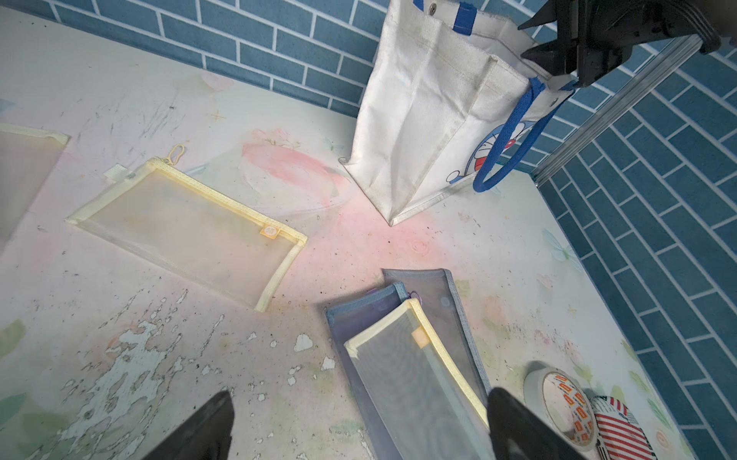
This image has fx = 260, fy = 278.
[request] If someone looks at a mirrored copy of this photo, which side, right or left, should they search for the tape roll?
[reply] left
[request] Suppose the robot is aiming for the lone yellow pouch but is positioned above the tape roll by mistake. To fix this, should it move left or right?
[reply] left
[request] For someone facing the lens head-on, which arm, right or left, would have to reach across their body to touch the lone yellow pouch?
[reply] left
